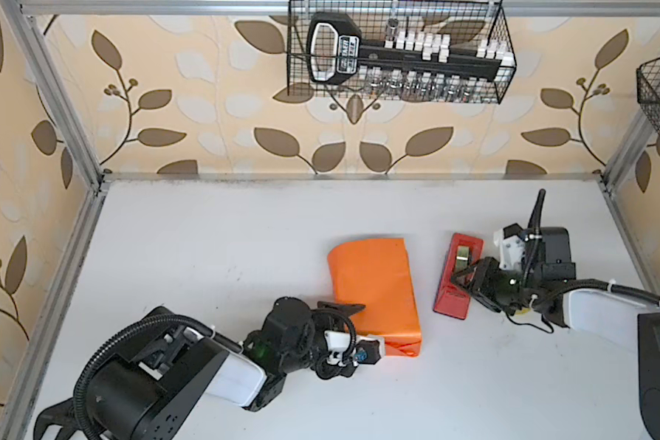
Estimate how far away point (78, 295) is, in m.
1.052
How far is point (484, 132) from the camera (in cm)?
116.5
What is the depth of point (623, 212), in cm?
122.1
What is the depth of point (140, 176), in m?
1.250
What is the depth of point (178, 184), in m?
1.215
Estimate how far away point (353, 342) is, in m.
0.794
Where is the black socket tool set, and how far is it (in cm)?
(337, 53), 85.8 cm
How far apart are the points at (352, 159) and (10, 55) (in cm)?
69.4
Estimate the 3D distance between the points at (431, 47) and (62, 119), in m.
0.765
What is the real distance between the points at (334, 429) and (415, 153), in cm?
62.4
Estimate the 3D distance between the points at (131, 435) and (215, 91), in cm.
76.3
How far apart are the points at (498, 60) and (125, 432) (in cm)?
72.6
